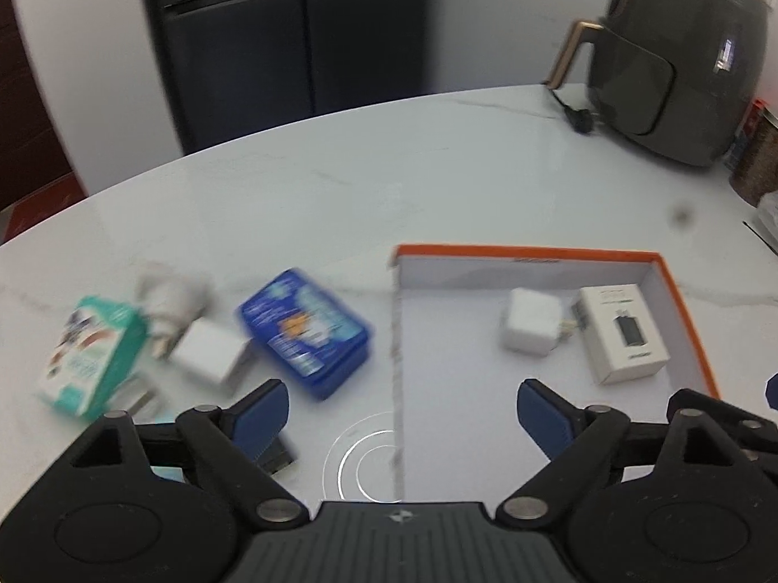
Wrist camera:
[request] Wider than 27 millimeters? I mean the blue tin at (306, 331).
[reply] yep
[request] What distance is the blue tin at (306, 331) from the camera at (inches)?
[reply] 10.9 inches
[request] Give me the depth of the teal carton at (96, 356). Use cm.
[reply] 25.3 centimeters
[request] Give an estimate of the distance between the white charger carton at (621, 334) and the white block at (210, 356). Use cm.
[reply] 29.9 centimeters
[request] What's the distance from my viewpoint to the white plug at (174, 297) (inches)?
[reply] 11.0 inches
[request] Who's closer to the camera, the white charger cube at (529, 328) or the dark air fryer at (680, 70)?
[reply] the white charger cube
